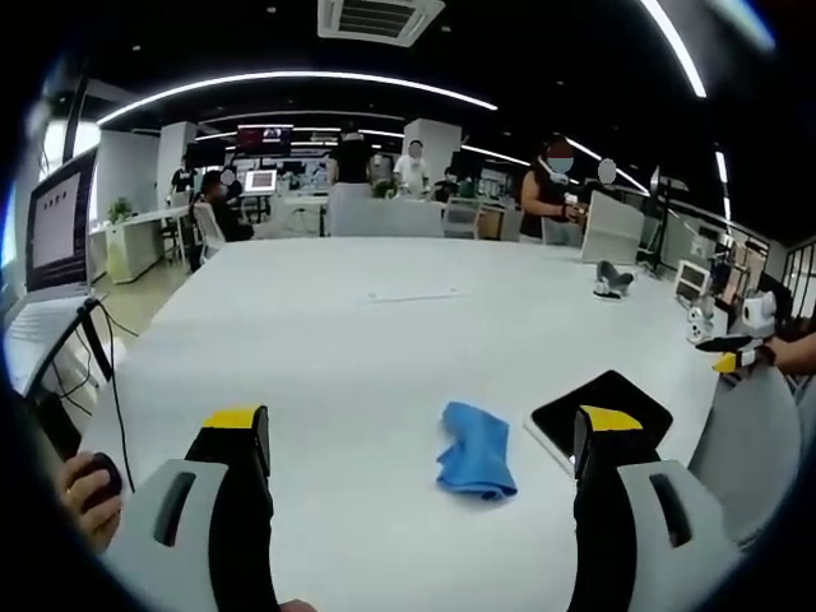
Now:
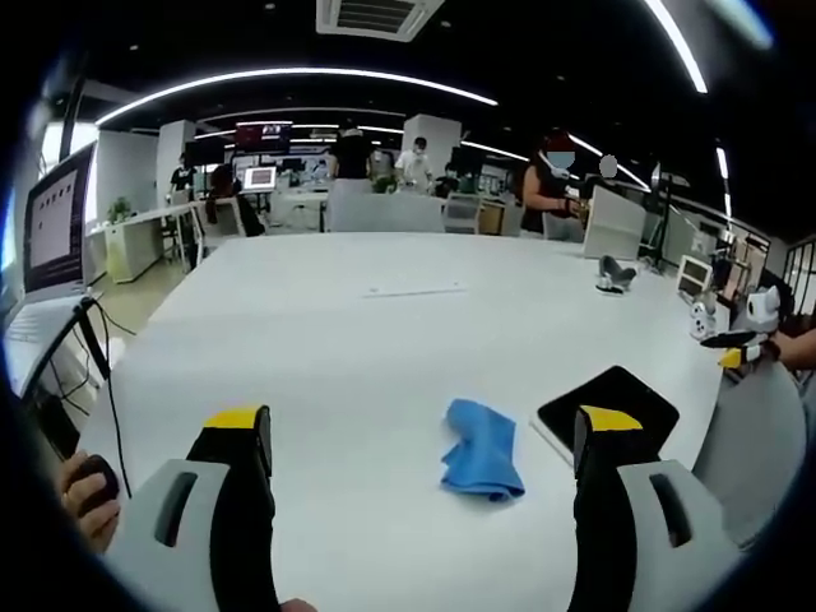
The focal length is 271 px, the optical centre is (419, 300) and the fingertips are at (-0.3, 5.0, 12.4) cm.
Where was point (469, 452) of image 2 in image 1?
[463, 453]
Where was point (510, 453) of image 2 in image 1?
[504, 454]
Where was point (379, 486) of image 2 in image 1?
[377, 485]
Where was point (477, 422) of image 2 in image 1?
[471, 425]
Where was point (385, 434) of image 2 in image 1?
[383, 435]
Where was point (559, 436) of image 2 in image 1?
[551, 438]
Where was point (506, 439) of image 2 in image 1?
[500, 440]
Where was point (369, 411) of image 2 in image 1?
[367, 413]
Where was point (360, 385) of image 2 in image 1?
[358, 388]
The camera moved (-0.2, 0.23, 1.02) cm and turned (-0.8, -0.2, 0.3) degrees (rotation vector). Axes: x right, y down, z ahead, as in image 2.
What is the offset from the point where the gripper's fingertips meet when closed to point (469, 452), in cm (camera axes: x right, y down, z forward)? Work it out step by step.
Same point in image 1: (463, 453)
Lens distortion: too large to triangulate
Estimated depth ≈ 22.3 cm
Right of the camera ≈ 4.7 cm
Down from the camera ≈ 14.2 cm
Offset = (right, down, depth) - fingertips = (4.7, 14.2, 22.3) - (-0.3, 5.0, 12.4) = (5.0, 9.2, 9.9) cm
If I closed now, would that point be between the fingertips? no
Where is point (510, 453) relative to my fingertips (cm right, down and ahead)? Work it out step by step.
Same point in image 1: (504, 454)
Lens distortion: too large to triangulate
Estimated depth ≈ 22.8 cm
Right of the camera ≈ 9.1 cm
Down from the camera ≈ 15.2 cm
Offset = (right, down, depth) - fingertips = (9.1, 15.2, 22.8) - (-0.3, 5.0, 12.4) = (9.4, 10.2, 10.4) cm
If I closed now, would that point be between the fingertips? no
